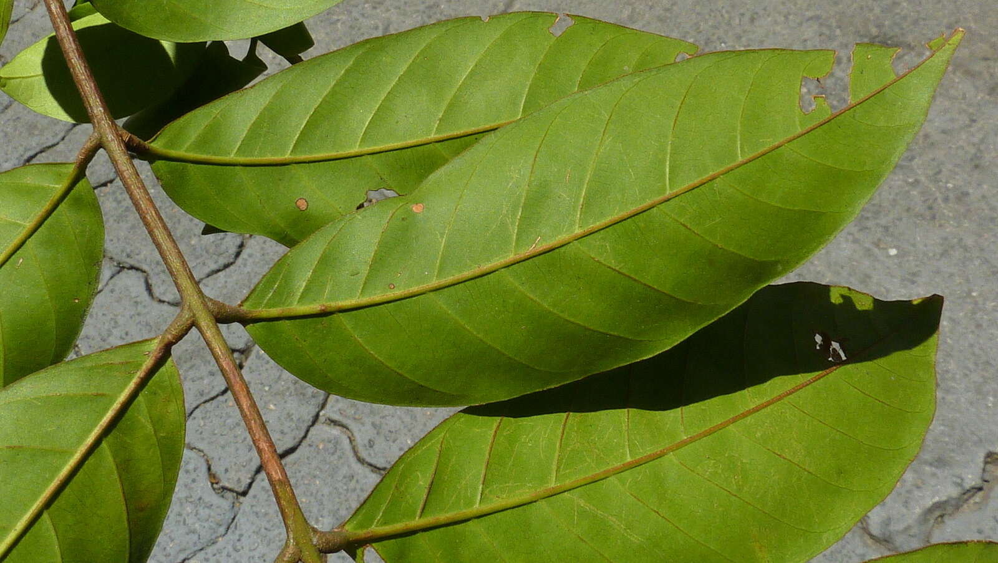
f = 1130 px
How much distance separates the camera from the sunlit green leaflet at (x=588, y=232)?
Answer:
233 mm.
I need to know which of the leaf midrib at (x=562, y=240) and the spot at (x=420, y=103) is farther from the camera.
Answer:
The spot at (x=420, y=103).
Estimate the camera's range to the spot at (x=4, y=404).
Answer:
246 mm.
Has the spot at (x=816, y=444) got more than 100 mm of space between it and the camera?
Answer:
Yep.
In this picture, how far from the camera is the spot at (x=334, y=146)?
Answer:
276 mm.
